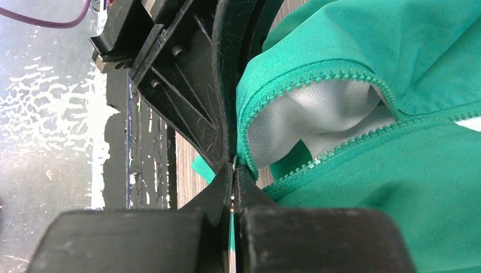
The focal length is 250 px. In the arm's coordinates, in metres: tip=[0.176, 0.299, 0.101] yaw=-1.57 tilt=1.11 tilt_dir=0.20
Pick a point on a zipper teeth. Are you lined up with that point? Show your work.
Zipper teeth: pixel (343, 74)
Going straight down, the gripper lands at: (269, 176)
Error right in the picture: about 0.063 m
Error up in the picture: about 0.031 m
Picture right, in the arm's axes = (cos(yaw), sin(yaw)) = (cos(-1.57), sin(-1.57)) = (0.001, -1.000)
Picture up, in the arm's axes = (-sin(yaw), cos(yaw)) = (1.000, 0.001)
Move = error right * picture right + error up * picture up = 0.063 * (0.001, -1.000) + 0.031 * (1.000, 0.001) = (0.031, -0.063) m
Goal = tip + move = (0.176, 0.299) + (0.031, -0.063) = (0.207, 0.236) m
Distance to move = sqrt(0.031^2 + (-0.063)^2) = 0.070 m
Lined up (within 0.02 m)? 0.070 >= 0.02, so no
